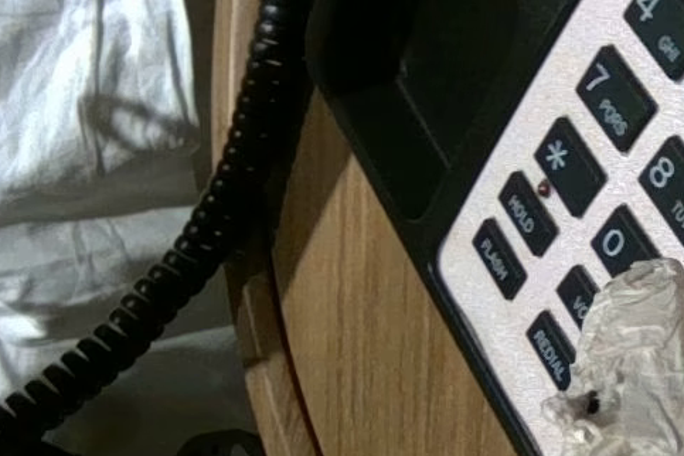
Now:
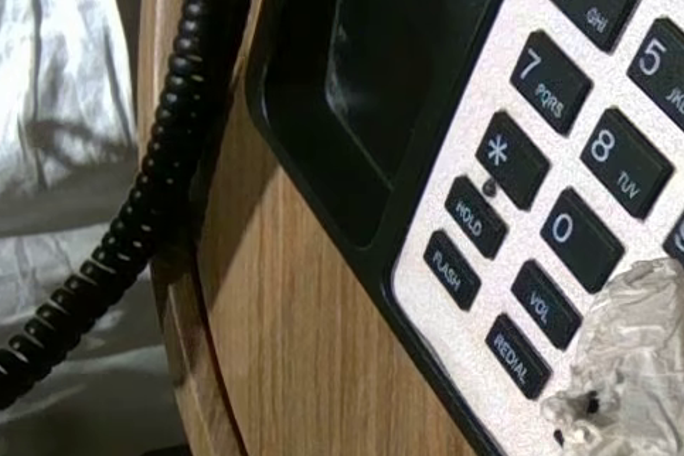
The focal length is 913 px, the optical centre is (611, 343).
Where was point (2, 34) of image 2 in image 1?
[64, 18]
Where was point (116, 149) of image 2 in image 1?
[176, 135]
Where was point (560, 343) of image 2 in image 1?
out of view
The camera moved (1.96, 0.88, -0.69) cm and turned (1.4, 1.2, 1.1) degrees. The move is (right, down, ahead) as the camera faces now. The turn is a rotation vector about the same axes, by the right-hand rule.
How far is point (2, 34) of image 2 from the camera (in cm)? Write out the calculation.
In image 1: (64, 18)
Lens distortion: too large to triangulate
Estimated depth ≈ 39.6 cm
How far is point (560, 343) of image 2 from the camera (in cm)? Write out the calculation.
In image 1: out of view, so can't triangulate
Estimated depth ≈ 16.3 cm
